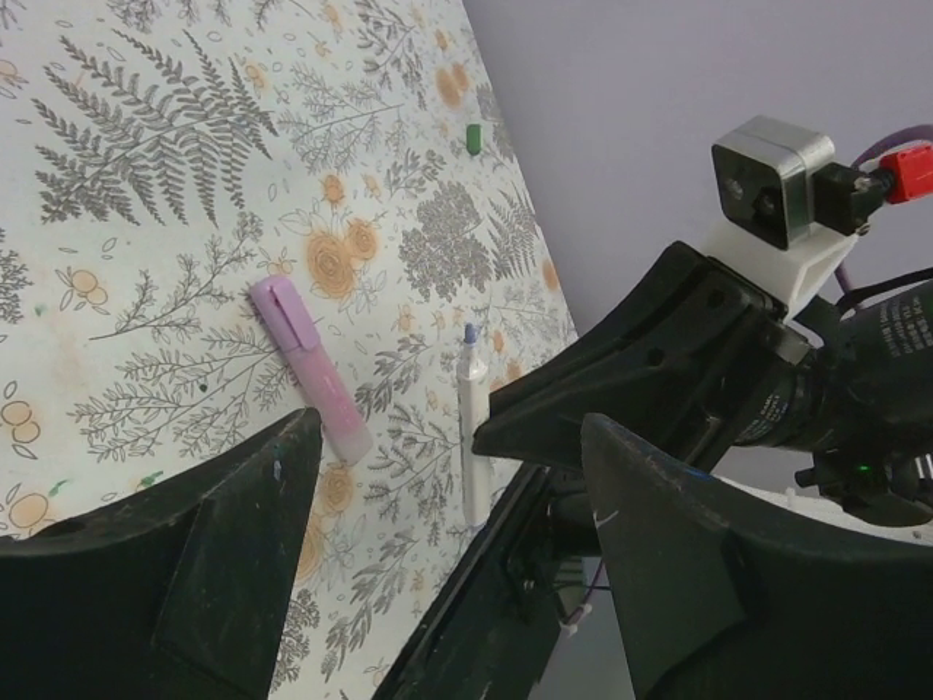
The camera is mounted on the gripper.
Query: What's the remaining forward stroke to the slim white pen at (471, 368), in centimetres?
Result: Looks like 5.2 centimetres.
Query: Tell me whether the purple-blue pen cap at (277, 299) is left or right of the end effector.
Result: Left.
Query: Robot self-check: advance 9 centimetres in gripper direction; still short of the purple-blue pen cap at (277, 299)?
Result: yes
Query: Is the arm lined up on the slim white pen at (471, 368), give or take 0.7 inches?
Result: no
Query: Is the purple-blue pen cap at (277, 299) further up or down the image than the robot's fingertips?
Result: The purple-blue pen cap at (277, 299) is further up in the image.
